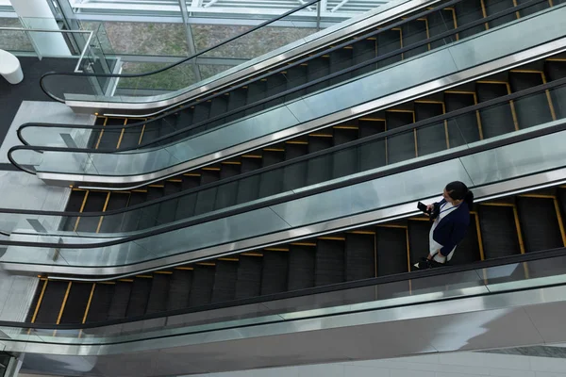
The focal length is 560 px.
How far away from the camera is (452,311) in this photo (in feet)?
15.6

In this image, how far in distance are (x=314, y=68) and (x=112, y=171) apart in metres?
3.77

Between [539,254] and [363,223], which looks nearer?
[539,254]

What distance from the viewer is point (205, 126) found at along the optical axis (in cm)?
889

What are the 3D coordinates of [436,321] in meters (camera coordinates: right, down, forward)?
(1.36, 1.18, 4.96)

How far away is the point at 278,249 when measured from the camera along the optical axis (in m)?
7.05

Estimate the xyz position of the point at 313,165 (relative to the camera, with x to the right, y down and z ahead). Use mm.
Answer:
(342, -257, 6242)

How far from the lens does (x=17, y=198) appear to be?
9.68 m

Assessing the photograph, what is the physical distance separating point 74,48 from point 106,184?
159 inches

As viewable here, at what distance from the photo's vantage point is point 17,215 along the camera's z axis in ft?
28.0

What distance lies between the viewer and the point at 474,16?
6.75m

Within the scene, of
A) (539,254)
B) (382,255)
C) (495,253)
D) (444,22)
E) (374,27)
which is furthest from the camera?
(374,27)

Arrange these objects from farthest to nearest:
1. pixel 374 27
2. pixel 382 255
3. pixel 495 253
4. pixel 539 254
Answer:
pixel 374 27
pixel 382 255
pixel 495 253
pixel 539 254

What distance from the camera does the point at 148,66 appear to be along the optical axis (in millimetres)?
12695

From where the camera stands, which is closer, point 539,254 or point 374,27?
point 539,254

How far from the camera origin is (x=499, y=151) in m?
4.79

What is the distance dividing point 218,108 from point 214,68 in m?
3.02

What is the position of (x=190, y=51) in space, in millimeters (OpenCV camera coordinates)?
(-2046, -3022, 12336)

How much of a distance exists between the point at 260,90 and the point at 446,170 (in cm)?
434

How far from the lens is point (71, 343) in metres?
7.67

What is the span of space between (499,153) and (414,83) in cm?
212

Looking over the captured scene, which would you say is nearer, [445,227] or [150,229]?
[445,227]

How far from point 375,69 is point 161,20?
6.36 m
